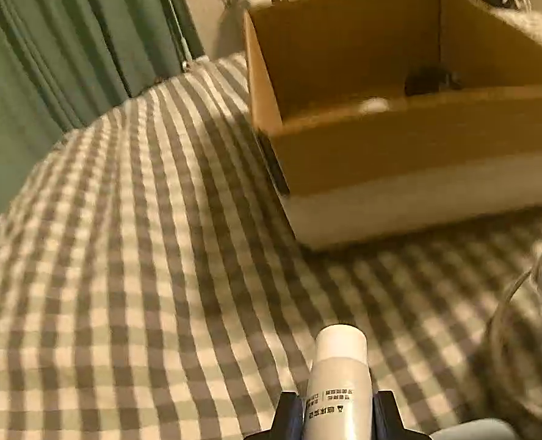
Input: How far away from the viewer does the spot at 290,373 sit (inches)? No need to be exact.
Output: 6
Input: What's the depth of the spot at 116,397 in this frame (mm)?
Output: 131
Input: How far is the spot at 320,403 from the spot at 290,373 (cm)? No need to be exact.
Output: 6
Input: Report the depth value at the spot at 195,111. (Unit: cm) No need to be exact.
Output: 35
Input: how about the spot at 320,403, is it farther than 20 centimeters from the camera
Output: No.
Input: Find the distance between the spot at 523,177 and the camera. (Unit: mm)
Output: 176
